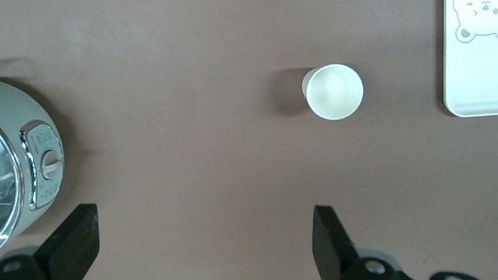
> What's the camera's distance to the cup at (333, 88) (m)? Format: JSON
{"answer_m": 0.526}
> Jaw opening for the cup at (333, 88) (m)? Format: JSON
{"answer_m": 0.077}
